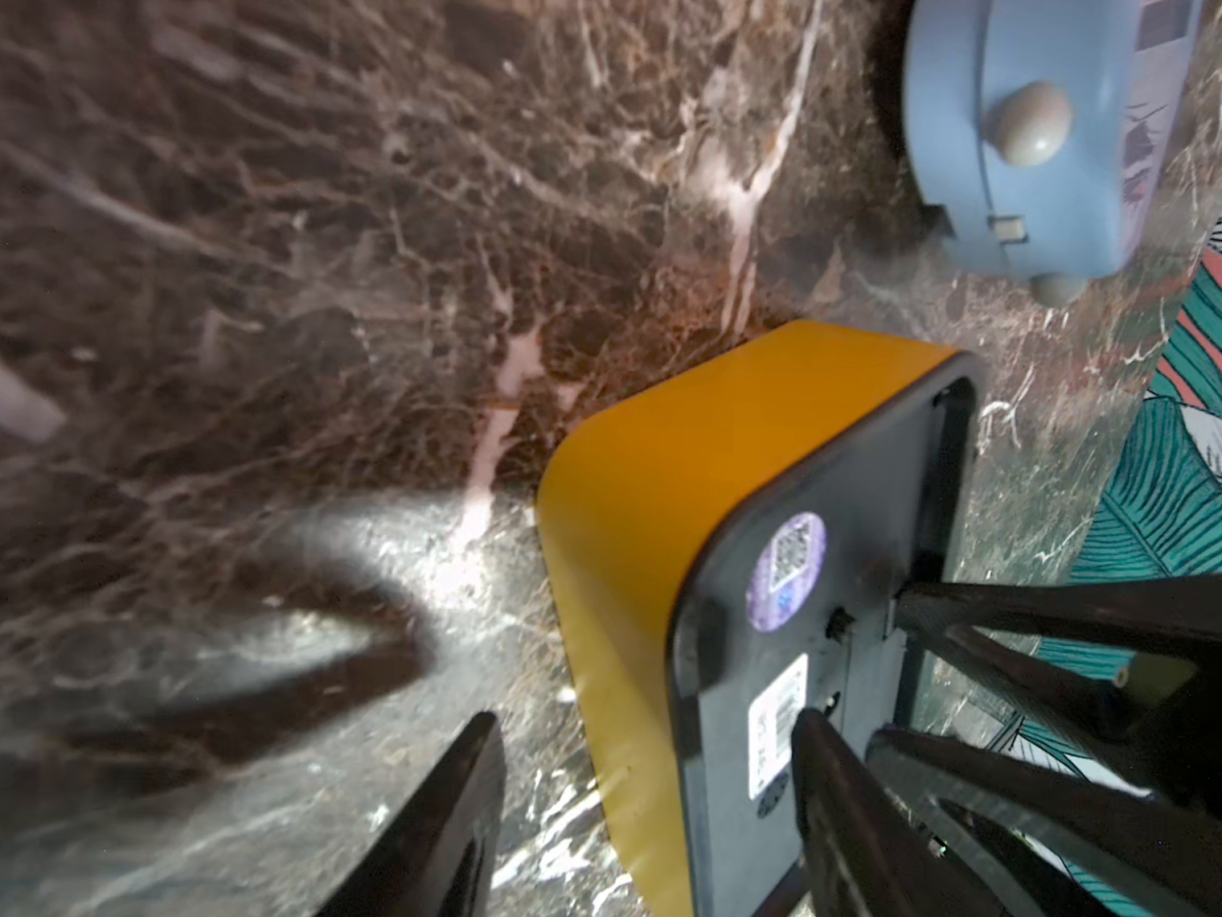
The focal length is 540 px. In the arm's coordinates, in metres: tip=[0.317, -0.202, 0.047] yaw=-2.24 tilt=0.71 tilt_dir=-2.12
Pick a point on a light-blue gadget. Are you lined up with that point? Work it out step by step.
Light-blue gadget: at (1051, 52)
Spot straight below the gripper: (643, 739)
Gap right in the image ≈ 0.088 m
Gap up in the image ≈ 0.105 m
Image right, in the arm's axes = (cos(yaw), sin(yaw)) = (cos(-2.24), sin(-2.24)) = (-0.620, -0.784)
Image up, in the arm's axes = (-sin(yaw), cos(yaw)) = (0.784, -0.620)
Move = gap right × image right + gap up × image up = 0.088 × (-0.620, -0.784) + 0.105 × (0.784, -0.620) = (0.028, -0.134) m
Target = tip + move = (0.317, -0.202) + (0.028, -0.134) = (0.345, -0.336) m
Length of the move = √(0.028² + (-0.134)²) = 0.137 m
Lined up (within 0.02 m)? 0.137 ≥ 0.02, so no
